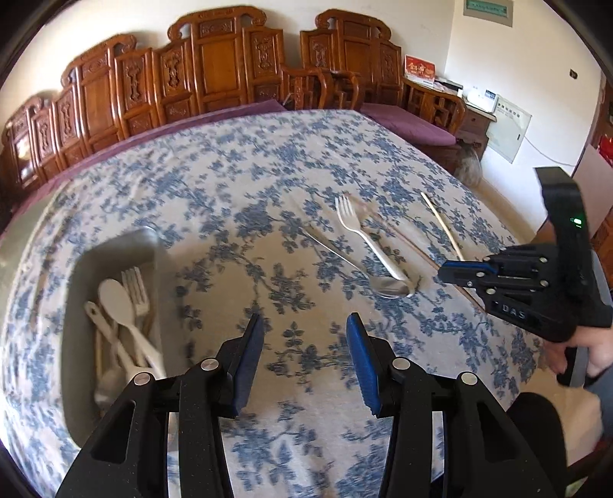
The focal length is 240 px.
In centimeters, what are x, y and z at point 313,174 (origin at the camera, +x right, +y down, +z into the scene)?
(1.3, -14.1, 36.6)

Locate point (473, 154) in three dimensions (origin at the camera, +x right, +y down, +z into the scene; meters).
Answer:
(1.213, -0.768, 1.257)

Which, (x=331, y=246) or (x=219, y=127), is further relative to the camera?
(x=219, y=127)

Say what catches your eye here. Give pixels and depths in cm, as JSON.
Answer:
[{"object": "grey tray", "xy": [118, 245], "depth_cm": 19.9}, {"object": "blue floral cloth", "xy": [268, 183], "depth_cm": 34.4}, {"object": "fork", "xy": [133, 283], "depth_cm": 20.3}, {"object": "cream spoon", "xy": [118, 307], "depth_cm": 18.2}]

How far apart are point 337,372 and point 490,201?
72.80 inches

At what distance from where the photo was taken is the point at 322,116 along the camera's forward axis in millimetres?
588

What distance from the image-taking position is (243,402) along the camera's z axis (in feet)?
0.233

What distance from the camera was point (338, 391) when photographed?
0.170 m

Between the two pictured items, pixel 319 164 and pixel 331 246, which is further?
pixel 319 164

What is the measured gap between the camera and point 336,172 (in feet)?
1.232

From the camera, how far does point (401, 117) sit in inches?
38.23

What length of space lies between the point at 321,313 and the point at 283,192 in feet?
0.636

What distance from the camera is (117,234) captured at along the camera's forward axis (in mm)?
268

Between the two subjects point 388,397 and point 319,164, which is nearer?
point 388,397

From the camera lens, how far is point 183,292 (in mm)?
219

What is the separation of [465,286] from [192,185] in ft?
1.287

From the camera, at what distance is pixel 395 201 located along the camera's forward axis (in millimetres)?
333

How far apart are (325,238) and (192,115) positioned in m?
1.171
